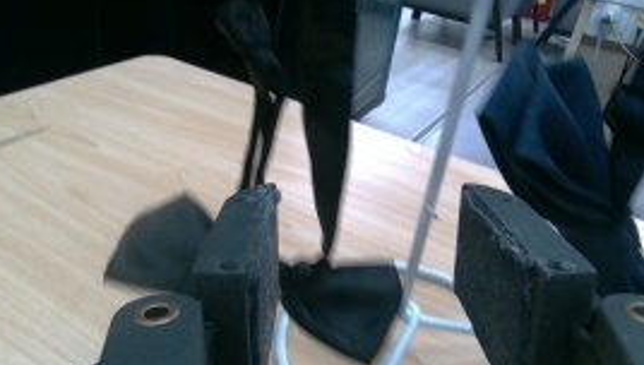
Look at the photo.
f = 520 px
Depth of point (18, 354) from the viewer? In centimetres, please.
Approximately 24.0 centimetres.
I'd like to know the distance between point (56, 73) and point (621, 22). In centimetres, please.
Estimated: 131.7 centimetres.
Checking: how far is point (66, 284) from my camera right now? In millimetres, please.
Maybe 281 millimetres.
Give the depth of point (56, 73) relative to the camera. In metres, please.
That's 1.214 metres.
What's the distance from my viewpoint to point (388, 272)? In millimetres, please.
Somewhere near 180 millimetres.
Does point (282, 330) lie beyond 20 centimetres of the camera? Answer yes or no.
yes
